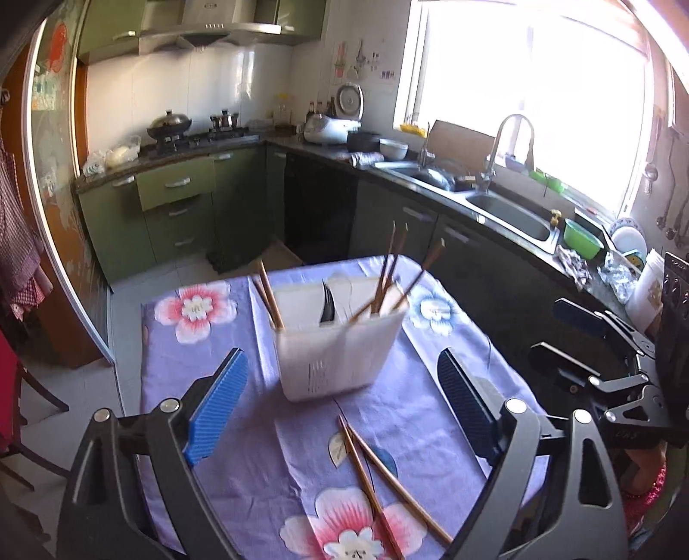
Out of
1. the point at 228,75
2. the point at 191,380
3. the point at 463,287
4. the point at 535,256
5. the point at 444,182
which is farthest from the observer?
the point at 228,75

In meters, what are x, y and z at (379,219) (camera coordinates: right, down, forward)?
(0.151, -0.254, 1.053)

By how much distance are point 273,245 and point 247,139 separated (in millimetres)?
813

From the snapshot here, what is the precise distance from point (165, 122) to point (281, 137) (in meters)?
0.809

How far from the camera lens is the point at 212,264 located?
169.0 centimetres

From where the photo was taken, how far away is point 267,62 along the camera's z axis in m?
1.577

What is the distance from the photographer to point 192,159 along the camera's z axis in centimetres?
121.1

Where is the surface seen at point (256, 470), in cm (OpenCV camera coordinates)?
(-10.1, 22.2, 24.2)

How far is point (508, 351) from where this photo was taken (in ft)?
2.516

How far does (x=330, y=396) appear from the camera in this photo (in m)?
0.340

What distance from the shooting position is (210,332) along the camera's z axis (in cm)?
39.8

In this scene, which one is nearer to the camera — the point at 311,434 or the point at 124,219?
the point at 311,434

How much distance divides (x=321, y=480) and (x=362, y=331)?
0.617ft

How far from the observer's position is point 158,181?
1112 millimetres

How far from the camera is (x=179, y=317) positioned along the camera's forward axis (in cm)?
41.0

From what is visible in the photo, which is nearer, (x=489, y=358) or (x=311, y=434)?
(x=311, y=434)

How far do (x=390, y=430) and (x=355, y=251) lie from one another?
1.000 metres

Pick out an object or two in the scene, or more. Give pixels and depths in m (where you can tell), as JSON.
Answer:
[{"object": "purple floral tablecloth", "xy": [414, 388], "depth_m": 0.361}, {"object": "green bowl", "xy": [581, 239]}, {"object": "white plastic utensil holder", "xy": [370, 340], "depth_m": 0.277}, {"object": "dark utensil", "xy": [327, 302], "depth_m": 0.283}, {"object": "double sink", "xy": [513, 216], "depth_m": 0.962}]
